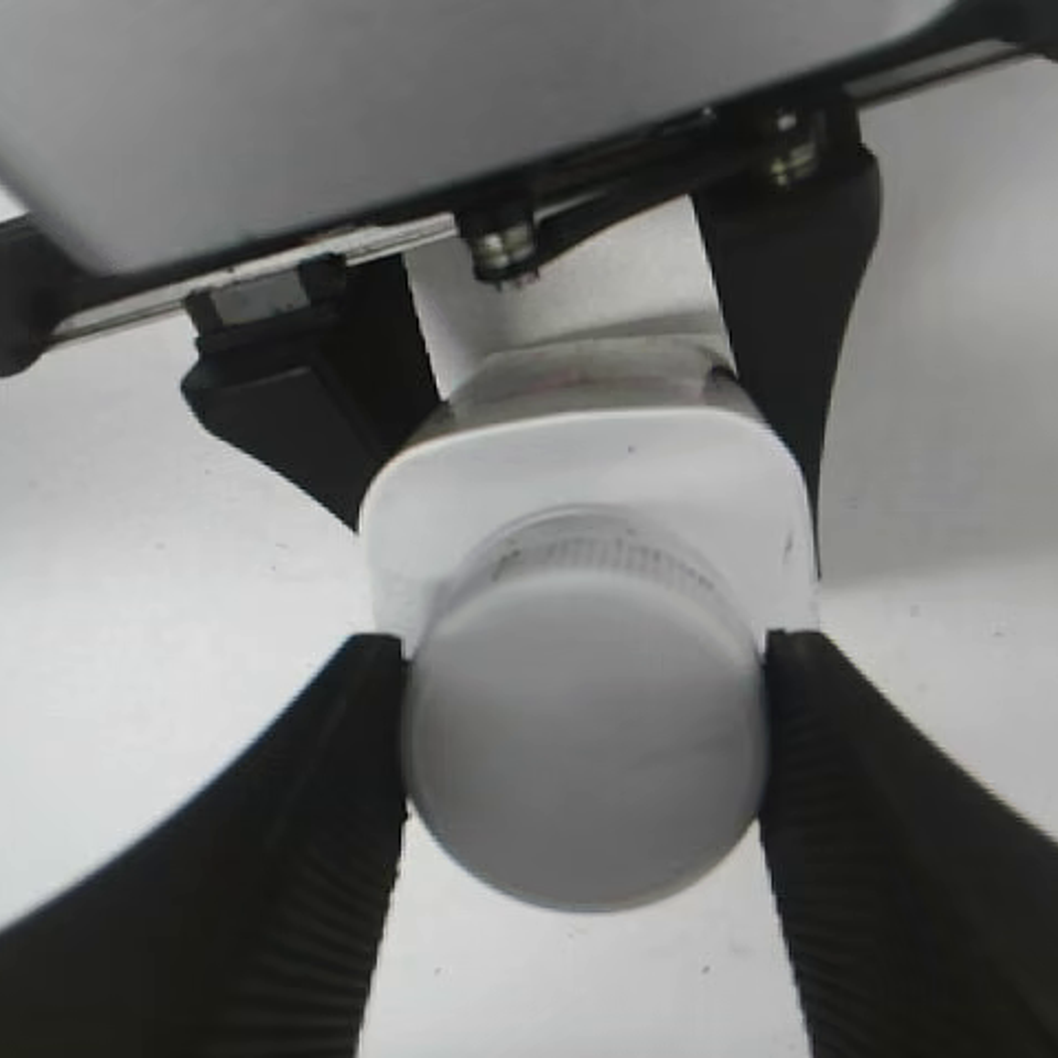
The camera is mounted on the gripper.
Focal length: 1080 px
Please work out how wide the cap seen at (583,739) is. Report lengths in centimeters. 3.5 cm, roughly.
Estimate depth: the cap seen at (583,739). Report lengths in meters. I'd estimate 0.107 m.
